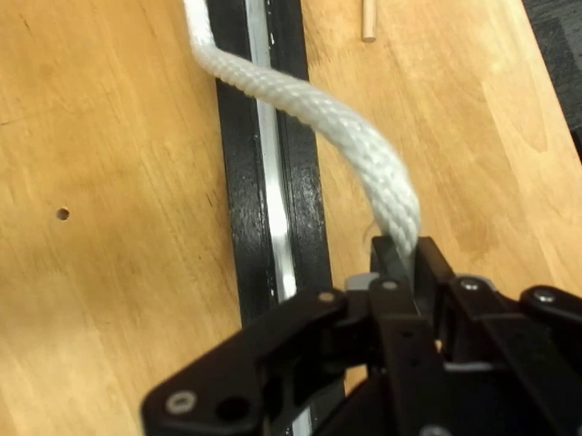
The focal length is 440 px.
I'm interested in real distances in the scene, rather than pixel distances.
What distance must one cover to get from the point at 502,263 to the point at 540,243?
1.68 inches

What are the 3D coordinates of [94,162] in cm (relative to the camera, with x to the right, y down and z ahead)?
(-15.5, -4.4, 36.5)

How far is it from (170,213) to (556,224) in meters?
0.35

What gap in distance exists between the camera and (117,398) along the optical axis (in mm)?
357

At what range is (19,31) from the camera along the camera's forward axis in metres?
0.36

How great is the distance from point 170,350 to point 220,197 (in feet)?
0.42

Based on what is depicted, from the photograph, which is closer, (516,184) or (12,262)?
(12,262)

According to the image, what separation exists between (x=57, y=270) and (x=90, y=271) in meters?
0.02

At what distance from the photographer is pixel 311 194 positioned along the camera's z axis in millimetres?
318

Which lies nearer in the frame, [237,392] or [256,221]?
[237,392]

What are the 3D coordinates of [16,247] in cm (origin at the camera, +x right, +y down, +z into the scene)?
(-20.8, 2.3, 35.7)

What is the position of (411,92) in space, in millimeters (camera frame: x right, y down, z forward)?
(109, -113, 393)

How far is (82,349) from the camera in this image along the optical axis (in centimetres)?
35.7

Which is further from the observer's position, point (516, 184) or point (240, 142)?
point (516, 184)

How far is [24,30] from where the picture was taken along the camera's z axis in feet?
1.20

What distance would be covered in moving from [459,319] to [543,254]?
0.34 meters

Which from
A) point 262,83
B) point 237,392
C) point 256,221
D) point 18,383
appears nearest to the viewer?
point 237,392

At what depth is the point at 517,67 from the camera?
0.40 metres

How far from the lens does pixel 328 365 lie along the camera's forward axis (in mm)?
122

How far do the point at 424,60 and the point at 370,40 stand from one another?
0.05 meters

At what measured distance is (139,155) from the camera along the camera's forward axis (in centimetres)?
36.8

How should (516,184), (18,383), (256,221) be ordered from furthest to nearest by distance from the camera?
(516,184), (18,383), (256,221)

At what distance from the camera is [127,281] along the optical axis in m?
0.36
